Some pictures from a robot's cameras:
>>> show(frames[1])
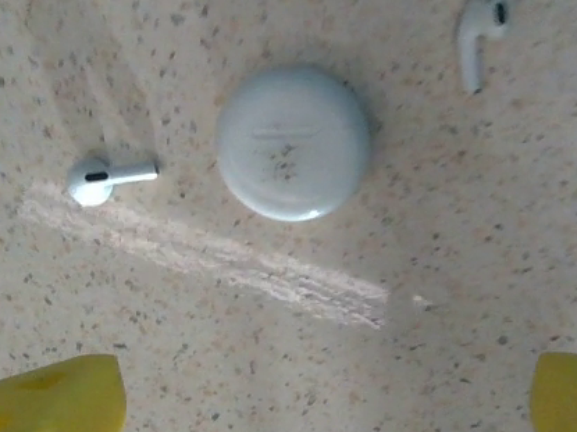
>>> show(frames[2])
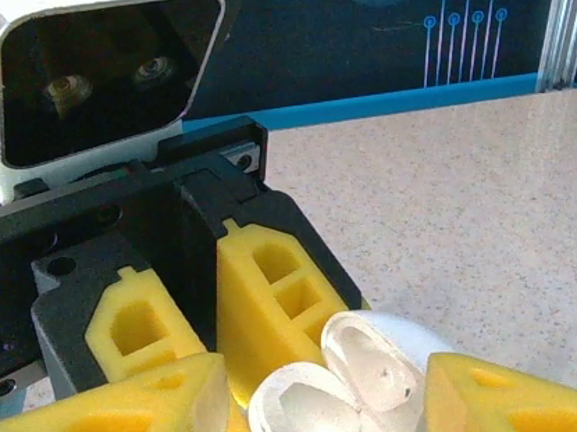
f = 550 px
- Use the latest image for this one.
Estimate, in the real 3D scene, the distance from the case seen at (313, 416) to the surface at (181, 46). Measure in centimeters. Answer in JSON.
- {"result_cm": 9}
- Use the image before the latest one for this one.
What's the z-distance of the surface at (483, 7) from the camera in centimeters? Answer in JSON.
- {"result_cm": 15}
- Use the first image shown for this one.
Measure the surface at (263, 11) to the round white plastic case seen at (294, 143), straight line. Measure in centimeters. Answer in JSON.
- {"result_cm": 4}
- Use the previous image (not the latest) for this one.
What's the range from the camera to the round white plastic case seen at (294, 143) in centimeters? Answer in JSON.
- {"result_cm": 18}
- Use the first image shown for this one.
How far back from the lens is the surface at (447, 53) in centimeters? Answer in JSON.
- {"result_cm": 17}
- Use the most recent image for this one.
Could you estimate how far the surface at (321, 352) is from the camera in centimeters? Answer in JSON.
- {"result_cm": 12}
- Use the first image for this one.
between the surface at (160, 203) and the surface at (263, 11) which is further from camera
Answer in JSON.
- {"result": "surface at (160, 203)"}
